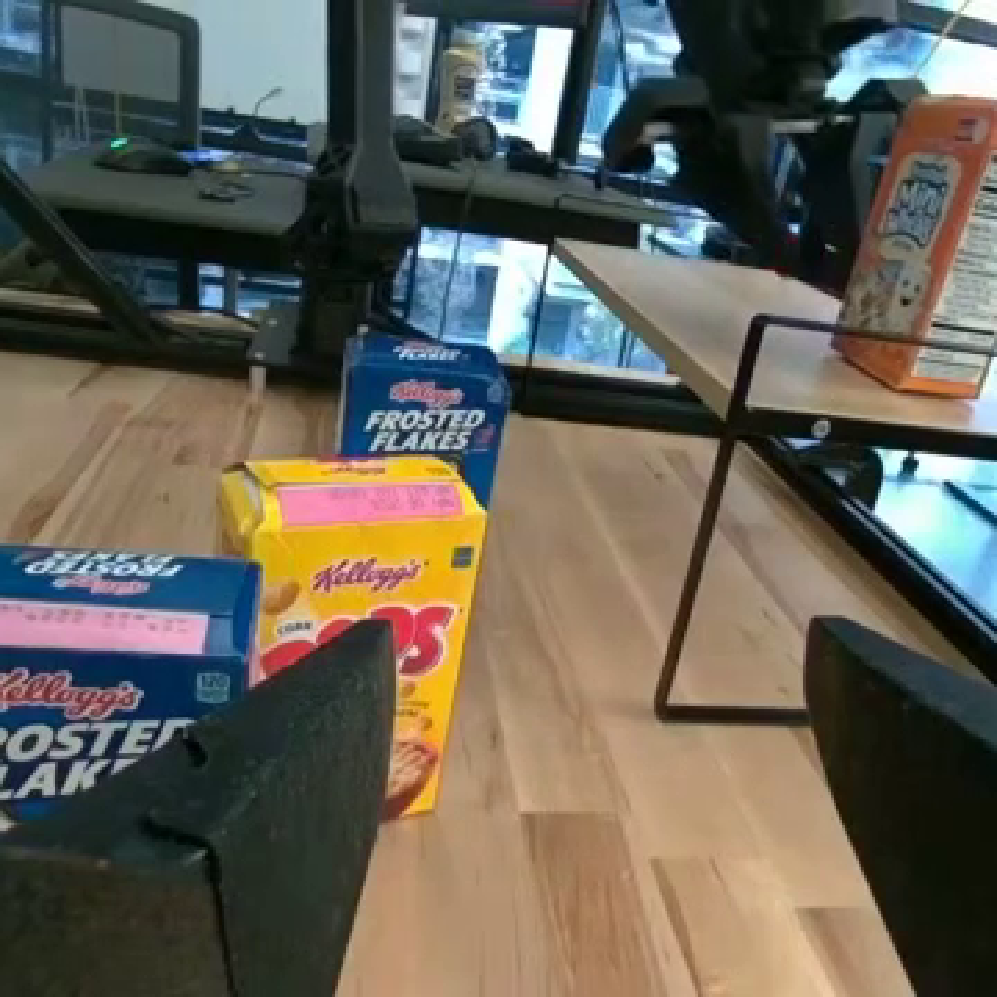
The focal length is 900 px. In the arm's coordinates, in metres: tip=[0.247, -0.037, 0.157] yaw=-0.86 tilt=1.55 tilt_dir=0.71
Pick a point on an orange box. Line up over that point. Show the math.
Orange box: at (981, 150)
Where the gripper would land: below the image
Gap right in the image ≈ 0.161 m
Gap up in the image ≈ 0.298 m
Image right, in the arm's axes = (cos(yaw), sin(yaw)) = (cos(-0.86), sin(-0.86)) = (0.652, -0.758)
Image up, in the arm's axes = (-sin(yaw), cos(yaw)) = (0.758, 0.652)
Move = gap right × image right + gap up × image up = 0.161 × (0.652, -0.758) + 0.298 × (0.758, 0.652) = (0.331, 0.072) m
Target = tip + move = (0.247, -0.037) + (0.331, 0.072) = (0.578, 0.035) m
Length of the move = √(0.331² + 0.072²) = 0.339 m
Already lined up (within 0.02 m)? 0.339 ≥ 0.02, so no
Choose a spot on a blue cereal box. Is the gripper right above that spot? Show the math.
Blue cereal box: at (51, 654)
Where the gripper would land: below the image
Gap right in the image ≈ -0.097 m
Gap up in the image ≈ 0.059 m
Image right, in the arm's axes = (cos(yaw), sin(yaw)) = (cos(-0.86), sin(-0.86)) = (0.652, -0.758)
Image up, in the arm's axes = (-sin(yaw), cos(yaw)) = (0.758, 0.652)
Move = gap right × image right + gap up × image up = -0.097 × (0.652, -0.758) + 0.059 × (0.758, 0.652) = (-0.019, 0.112) m
Target = tip + move = (0.247, -0.037) + (-0.019, 0.112) = (0.228, 0.075) m
Length of the move = √((-0.019)² + 0.112²) = 0.114 m
Lined up (within 0.02 m)? 0.114 ≥ 0.02, so no
